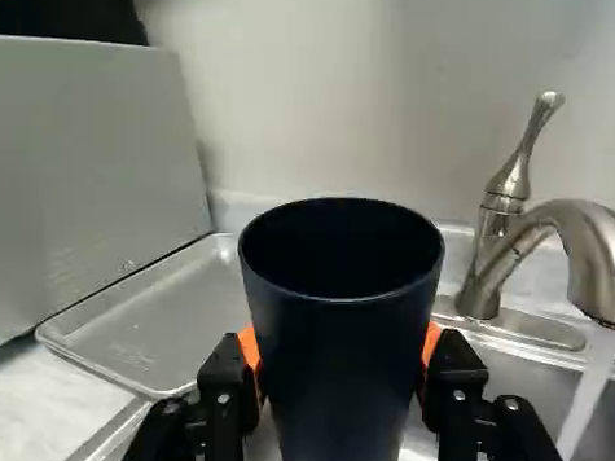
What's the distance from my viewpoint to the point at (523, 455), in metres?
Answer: 0.087 m.
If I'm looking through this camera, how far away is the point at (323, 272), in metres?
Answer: 0.160 m.
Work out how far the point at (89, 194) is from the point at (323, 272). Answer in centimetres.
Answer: 39.3 cm.
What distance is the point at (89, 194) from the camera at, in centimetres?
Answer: 42.7 cm.
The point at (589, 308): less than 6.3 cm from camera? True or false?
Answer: False.
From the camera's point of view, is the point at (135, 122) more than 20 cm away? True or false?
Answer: True.
